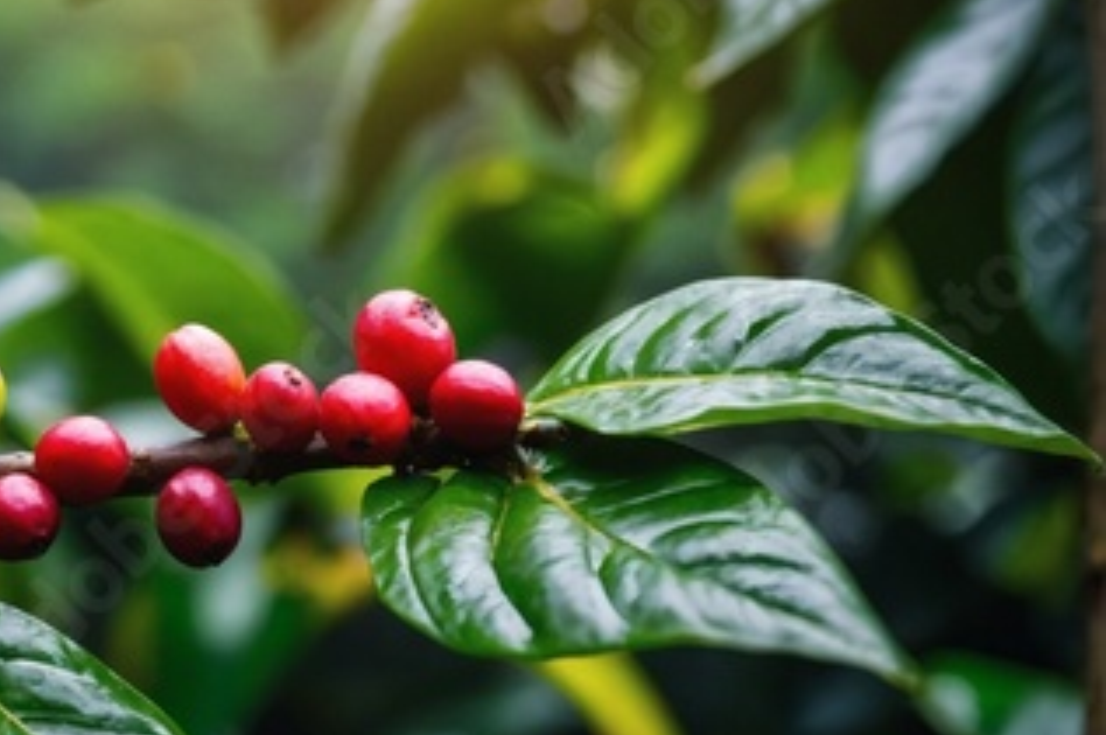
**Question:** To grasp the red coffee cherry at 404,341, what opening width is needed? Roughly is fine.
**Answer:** 15 mm

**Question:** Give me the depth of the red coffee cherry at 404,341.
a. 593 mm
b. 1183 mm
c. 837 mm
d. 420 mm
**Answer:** d

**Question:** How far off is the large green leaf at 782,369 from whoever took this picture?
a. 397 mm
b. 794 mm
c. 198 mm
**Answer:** a

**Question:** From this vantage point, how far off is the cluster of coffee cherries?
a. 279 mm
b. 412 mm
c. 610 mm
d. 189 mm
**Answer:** b

